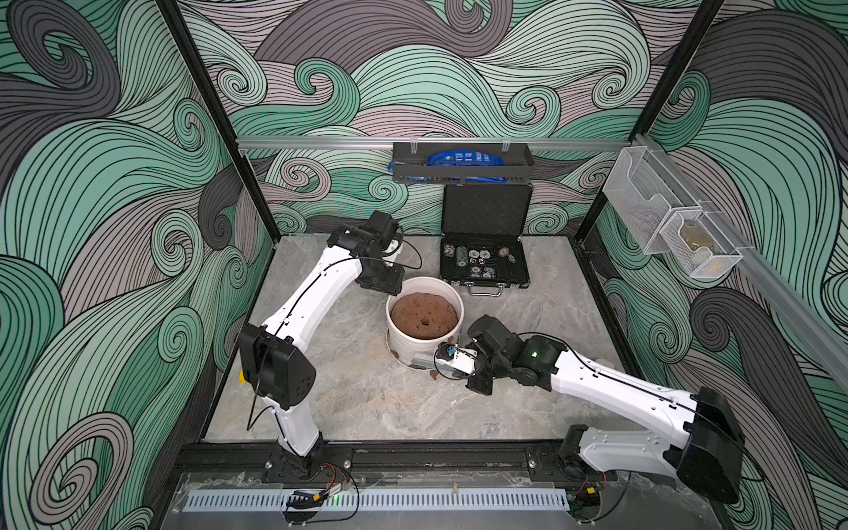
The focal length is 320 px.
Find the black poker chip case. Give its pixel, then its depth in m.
(483, 225), 1.165 m
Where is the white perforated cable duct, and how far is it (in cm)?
(540, 497), 71.3 cm
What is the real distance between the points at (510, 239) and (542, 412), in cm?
58.8
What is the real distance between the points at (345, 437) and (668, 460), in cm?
64.5
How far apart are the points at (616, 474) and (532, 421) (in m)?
0.198
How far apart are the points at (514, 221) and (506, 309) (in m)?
0.325
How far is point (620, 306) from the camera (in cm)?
104.7
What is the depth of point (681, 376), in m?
0.815
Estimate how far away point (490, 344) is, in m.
0.604
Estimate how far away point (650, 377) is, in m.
0.915
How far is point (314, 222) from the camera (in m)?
1.222
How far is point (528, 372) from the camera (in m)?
0.541
